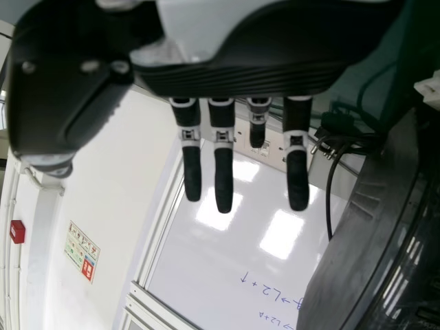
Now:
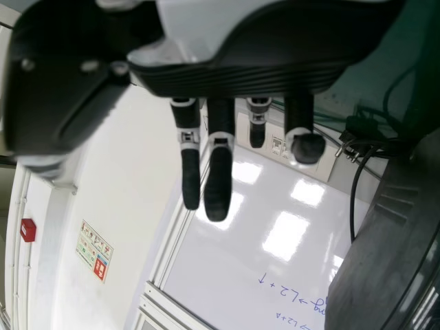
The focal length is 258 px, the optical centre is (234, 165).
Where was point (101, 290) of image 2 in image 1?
[89, 290]
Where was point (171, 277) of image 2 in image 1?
[155, 277]
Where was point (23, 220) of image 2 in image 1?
[12, 221]
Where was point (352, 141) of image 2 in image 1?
[325, 137]
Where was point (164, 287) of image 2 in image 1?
[149, 287]
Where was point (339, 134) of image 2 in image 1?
[314, 131]
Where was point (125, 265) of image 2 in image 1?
[111, 265]
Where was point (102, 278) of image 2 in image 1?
[89, 278]
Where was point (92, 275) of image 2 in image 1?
[80, 275]
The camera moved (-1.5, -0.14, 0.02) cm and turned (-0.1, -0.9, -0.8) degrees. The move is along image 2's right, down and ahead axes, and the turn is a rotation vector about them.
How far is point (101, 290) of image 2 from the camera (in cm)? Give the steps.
Same point in image 1: (89, 290)
Lens distortion: too large to triangulate
Estimated depth ≈ 29.3 cm
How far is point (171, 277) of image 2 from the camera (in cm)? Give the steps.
Same point in image 1: (155, 277)
Lens distortion: too large to triangulate
Estimated depth ≈ 25.8 cm
